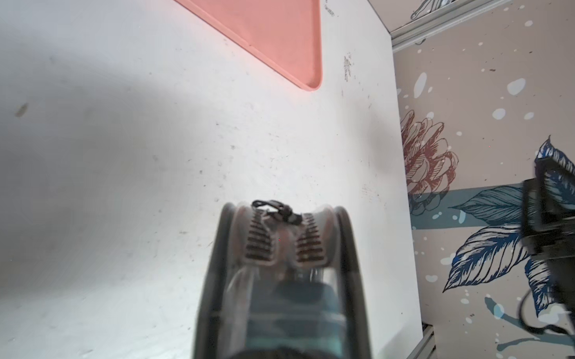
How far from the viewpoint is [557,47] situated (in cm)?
56.2

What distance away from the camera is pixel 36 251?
13.0 cm

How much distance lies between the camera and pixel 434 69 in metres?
0.717

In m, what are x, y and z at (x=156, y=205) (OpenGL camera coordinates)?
(-0.090, -0.017, -0.179)

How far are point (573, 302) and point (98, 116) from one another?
0.468m

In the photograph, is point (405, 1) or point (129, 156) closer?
point (129, 156)

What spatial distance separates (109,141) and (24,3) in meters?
0.077

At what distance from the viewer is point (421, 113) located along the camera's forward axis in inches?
28.55

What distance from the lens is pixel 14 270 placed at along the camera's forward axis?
4.88 inches

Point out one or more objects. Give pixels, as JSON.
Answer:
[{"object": "teal plug adapter", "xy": [290, 314]}]

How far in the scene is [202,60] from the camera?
0.226m

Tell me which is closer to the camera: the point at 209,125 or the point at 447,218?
the point at 209,125

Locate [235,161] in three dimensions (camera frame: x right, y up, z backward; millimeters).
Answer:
(-47, 16, -240)

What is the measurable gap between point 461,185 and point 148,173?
69.5 centimetres

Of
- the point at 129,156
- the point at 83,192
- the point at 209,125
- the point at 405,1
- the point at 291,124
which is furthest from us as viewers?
the point at 405,1

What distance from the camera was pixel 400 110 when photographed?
0.765 meters

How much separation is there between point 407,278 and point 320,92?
416mm

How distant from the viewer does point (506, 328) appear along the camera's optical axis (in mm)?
567
